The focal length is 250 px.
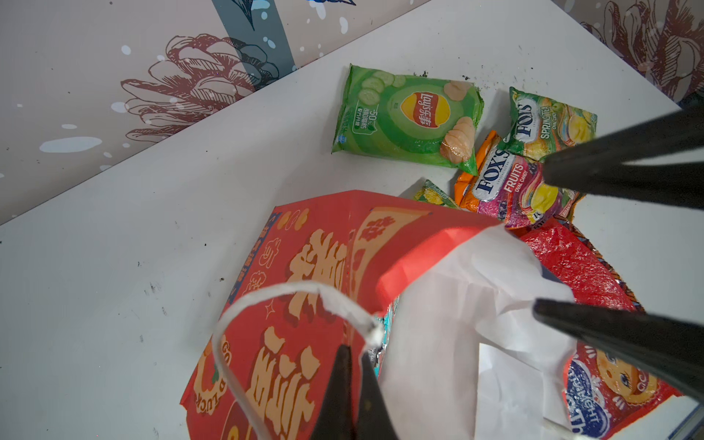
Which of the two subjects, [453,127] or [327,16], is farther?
[327,16]

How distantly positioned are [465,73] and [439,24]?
0.404 ft

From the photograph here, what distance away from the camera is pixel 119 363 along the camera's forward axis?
1.066 ft

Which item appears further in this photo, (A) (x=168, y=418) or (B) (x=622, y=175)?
(A) (x=168, y=418)

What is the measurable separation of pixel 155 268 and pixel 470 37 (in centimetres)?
66.4

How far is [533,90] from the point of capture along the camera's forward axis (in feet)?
1.452

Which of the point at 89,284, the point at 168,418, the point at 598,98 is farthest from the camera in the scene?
the point at 598,98

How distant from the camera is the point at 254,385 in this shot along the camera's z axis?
13.5 cm

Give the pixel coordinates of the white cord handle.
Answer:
(374,330)

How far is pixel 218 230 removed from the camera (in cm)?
37.6

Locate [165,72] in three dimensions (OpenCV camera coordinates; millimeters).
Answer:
(-276, -198, 370)

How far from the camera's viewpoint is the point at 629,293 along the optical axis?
287mm

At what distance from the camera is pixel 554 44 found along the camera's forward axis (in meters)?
0.472

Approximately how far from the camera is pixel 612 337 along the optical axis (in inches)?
2.67

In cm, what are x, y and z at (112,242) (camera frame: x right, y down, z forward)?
(-35.9, 4.0, 37.3)

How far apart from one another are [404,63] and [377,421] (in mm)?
521

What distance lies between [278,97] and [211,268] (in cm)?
29.4

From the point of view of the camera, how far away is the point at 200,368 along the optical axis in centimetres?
20.8
